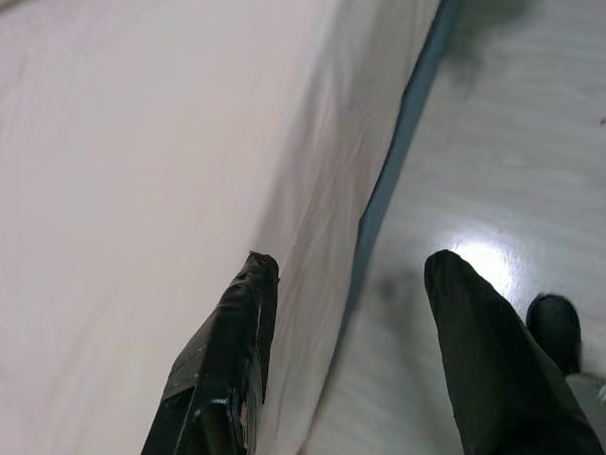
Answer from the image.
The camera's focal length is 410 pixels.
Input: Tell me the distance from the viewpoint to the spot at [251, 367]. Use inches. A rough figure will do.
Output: Looks like 3 in.
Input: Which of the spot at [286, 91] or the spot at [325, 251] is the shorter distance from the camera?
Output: Looks like the spot at [286, 91].
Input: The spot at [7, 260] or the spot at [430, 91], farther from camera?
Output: The spot at [430, 91].
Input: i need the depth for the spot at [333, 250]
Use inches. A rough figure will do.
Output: 17 in, roughly.
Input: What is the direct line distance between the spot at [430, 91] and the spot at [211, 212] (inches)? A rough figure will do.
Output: The distance is about 22 in.
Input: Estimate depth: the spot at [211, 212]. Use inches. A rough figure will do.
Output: Around 13 in.
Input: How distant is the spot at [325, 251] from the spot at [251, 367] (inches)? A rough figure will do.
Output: Around 13 in, point to point.
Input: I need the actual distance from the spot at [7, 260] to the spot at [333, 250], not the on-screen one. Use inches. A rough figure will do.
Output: It comes to 13 in.
